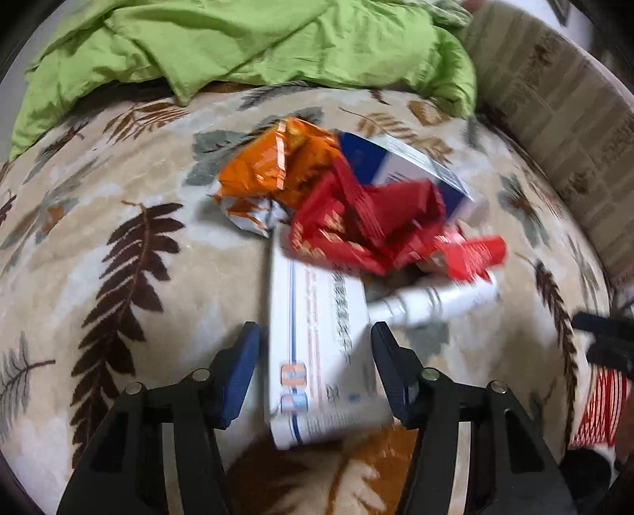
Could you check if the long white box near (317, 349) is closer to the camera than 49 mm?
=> Nope.
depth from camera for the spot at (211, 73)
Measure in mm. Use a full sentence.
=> The image puts the spot at (211, 73) at a depth of 243 mm.
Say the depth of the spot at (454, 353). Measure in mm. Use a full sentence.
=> The depth of the spot at (454, 353) is 134 mm.
